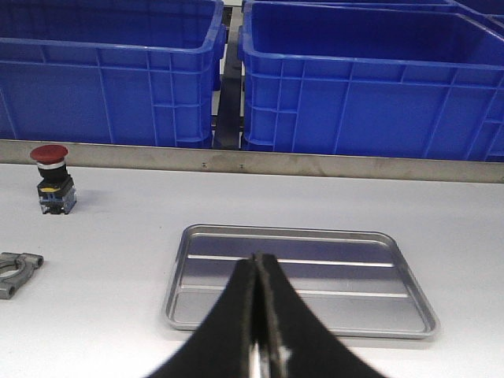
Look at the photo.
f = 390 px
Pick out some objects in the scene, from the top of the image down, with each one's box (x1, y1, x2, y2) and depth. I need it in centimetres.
- blue plastic bin: [0, 0, 225, 147]; 51.2 cm
- blue plastic bin: [240, 2, 504, 161]; 51.7 cm
- black and red cylinder: [30, 144, 76, 214]; 44.7 cm
- silver metal tray: [166, 225, 437, 339]; 38.2 cm
- gray metal wrench: [0, 252, 43, 299]; 37.0 cm

